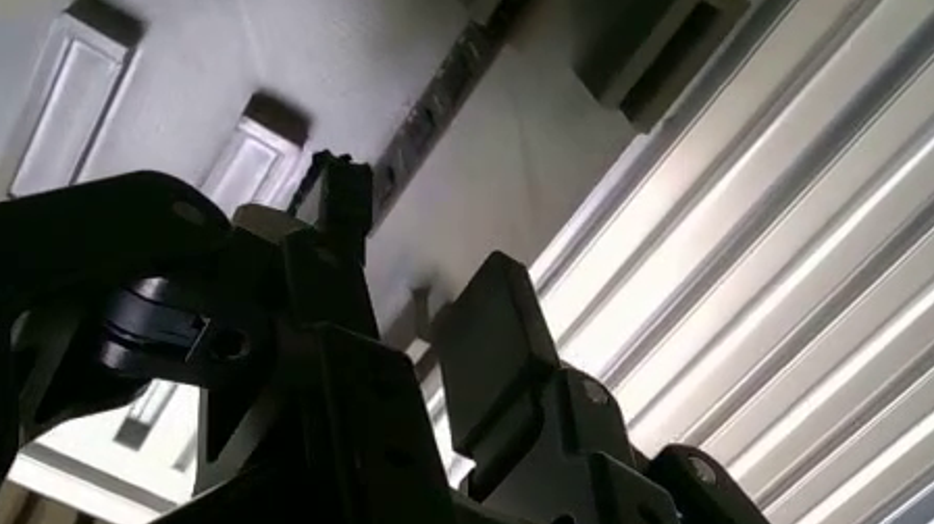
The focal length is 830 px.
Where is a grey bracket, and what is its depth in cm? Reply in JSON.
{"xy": [82, 67], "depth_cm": 19.7}
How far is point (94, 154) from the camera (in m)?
0.213
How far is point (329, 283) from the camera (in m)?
0.108
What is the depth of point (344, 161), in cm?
14.3
